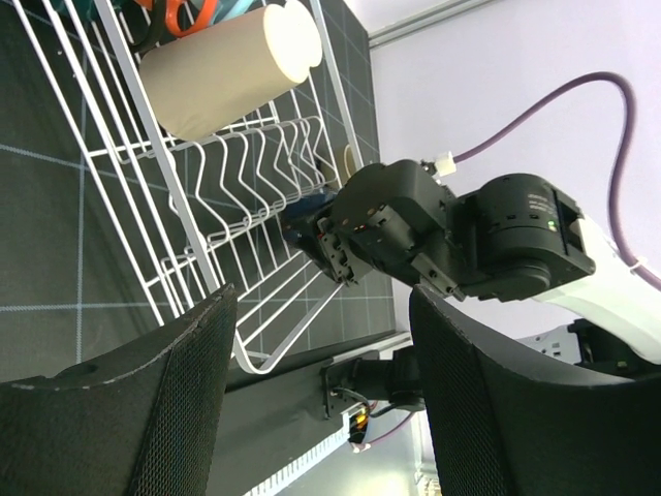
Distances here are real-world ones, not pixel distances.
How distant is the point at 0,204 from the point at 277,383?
33.3cm

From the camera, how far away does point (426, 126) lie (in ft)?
3.103

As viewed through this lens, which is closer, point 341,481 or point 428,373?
point 428,373

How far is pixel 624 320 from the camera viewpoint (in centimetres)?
32.9

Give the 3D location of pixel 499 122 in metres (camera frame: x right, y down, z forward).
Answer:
(0.362, -0.275, 0.869)

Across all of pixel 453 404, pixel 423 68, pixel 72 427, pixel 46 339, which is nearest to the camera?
pixel 72 427

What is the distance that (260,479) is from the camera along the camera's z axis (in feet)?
1.443

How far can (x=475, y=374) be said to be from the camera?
86 mm

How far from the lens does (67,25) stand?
12.58 inches

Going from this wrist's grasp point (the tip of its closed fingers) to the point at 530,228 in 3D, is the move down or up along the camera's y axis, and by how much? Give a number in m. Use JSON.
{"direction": "up", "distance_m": 0.032}

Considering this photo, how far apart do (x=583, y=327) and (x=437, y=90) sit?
0.676 metres

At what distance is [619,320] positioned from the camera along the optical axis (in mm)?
331

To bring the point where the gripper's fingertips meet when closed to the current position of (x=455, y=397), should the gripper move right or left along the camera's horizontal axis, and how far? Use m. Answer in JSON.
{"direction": "right", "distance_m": 0.034}

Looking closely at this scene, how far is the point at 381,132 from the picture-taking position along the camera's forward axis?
0.993m

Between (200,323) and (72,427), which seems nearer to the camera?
(72,427)

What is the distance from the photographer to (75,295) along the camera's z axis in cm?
30.0

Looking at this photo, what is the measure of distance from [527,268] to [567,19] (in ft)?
2.683

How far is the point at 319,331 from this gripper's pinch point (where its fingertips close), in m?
0.461

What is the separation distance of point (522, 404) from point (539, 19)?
3.327 ft

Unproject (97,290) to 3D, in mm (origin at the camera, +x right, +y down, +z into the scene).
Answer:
(-183, 32, 314)

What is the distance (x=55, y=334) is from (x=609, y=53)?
3.253ft

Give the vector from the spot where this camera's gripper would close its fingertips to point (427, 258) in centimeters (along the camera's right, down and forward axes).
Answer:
(7.2, -1.2, 14.1)

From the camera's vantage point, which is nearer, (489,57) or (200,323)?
(200,323)

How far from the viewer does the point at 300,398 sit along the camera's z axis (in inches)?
20.68

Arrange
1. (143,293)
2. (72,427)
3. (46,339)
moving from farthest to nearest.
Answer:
(143,293) → (46,339) → (72,427)

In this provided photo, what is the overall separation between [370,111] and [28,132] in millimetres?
727

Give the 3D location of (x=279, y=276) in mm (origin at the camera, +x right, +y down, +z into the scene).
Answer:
(-67, 34, 526)
